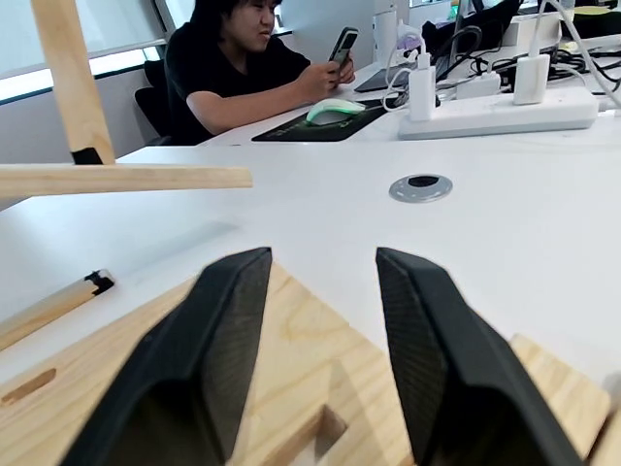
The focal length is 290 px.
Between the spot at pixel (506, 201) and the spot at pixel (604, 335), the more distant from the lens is the spot at pixel (506, 201).
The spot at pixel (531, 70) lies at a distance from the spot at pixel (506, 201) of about 208 mm.
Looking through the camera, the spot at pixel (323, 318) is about 149 mm away.
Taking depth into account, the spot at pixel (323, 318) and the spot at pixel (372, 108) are 589 mm apart.
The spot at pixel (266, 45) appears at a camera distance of 913 mm.
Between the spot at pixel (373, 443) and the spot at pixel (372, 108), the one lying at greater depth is the spot at pixel (372, 108).
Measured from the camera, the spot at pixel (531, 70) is 333 mm away.
